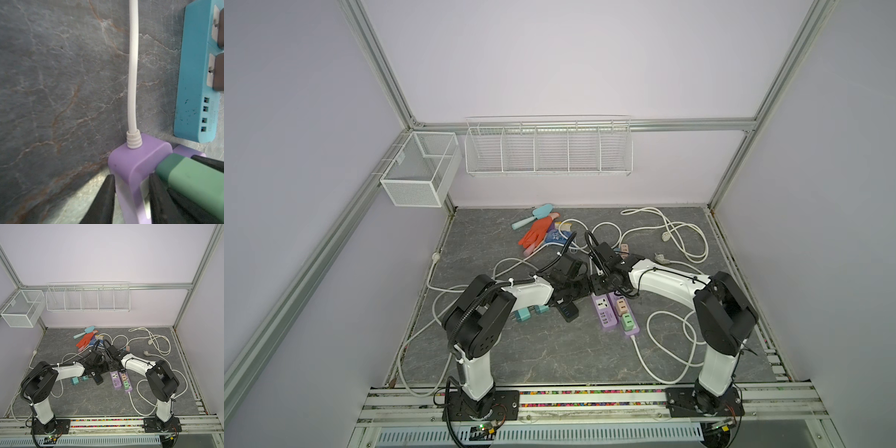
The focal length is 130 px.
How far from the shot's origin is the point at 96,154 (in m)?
0.106

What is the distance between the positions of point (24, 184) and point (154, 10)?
0.172 m

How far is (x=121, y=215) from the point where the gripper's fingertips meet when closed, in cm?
5.4

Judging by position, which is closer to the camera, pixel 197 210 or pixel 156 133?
pixel 197 210

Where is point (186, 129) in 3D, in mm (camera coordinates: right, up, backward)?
(87, -20, -137)

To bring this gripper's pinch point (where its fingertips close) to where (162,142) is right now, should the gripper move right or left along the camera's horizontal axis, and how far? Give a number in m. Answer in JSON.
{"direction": "right", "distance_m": 0.030}

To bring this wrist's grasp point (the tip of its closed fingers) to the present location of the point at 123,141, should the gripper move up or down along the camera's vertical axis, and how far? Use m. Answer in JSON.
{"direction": "up", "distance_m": 0.024}

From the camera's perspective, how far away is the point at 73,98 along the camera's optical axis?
94 mm

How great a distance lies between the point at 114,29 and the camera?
0.103 metres

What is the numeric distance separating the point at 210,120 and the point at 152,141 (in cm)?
8.8

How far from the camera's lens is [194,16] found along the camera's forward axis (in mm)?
132

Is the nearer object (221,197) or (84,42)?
(221,197)

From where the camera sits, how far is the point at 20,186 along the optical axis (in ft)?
0.279

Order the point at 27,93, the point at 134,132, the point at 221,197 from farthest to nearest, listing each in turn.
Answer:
the point at 134,132
the point at 27,93
the point at 221,197

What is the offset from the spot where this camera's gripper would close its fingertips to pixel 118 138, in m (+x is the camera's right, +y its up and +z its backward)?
(-0.006, 0.027, -0.021)

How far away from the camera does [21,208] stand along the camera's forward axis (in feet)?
0.283

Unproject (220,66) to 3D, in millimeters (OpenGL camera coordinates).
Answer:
(122, 48, -126)

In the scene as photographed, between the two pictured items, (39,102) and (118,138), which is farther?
(118,138)

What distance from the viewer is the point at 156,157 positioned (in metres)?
0.096

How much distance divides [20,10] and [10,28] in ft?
0.036

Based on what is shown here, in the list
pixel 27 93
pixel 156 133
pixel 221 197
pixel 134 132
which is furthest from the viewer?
pixel 156 133

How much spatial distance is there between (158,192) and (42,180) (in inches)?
2.91

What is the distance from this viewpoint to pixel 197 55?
128 millimetres

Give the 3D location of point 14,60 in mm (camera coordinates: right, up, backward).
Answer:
(-53, 27, -78)

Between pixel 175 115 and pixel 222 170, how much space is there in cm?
7.8

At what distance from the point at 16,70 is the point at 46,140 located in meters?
0.042

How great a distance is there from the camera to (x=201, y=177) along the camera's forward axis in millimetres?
73
